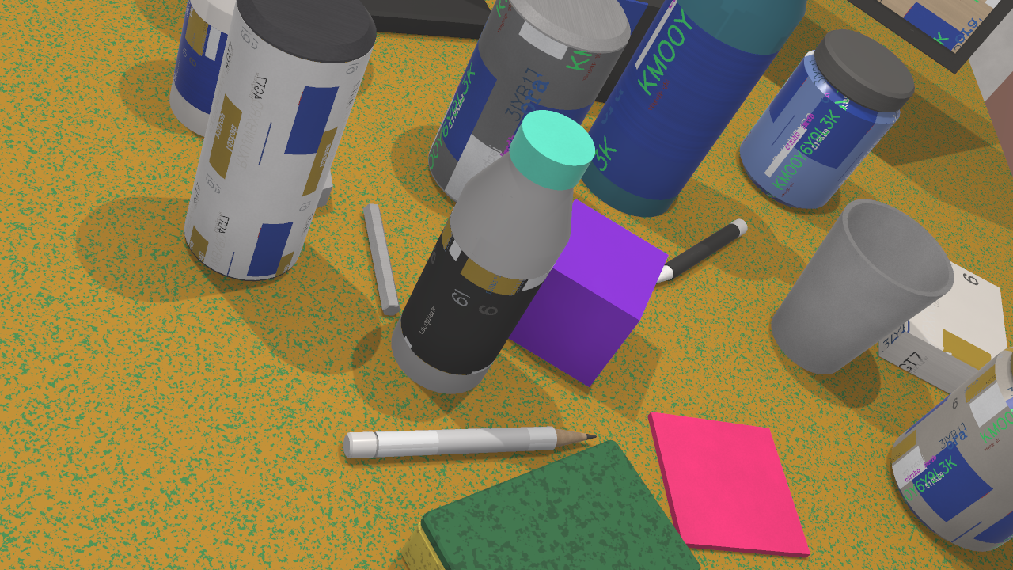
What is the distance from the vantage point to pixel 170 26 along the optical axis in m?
0.548

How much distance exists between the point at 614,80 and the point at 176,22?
269 millimetres

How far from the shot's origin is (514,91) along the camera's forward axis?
484 millimetres

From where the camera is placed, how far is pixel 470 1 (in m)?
0.653

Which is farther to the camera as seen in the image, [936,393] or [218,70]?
[936,393]

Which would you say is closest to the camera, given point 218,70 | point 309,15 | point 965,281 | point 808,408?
point 309,15

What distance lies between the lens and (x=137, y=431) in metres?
0.387

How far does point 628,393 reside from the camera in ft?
1.641

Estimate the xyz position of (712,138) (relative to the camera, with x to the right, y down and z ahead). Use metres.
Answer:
(0.115, -0.082, 0.564)

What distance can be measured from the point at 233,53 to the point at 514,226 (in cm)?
12.3

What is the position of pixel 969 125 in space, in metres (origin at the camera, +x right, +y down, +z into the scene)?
(0.395, -0.136, 0.860)

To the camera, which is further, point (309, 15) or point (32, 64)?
point (32, 64)

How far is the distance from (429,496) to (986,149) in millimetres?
639

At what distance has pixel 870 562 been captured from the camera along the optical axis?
489 millimetres

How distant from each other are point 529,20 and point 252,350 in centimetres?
19.3

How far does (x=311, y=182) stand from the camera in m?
0.417

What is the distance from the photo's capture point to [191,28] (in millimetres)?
469
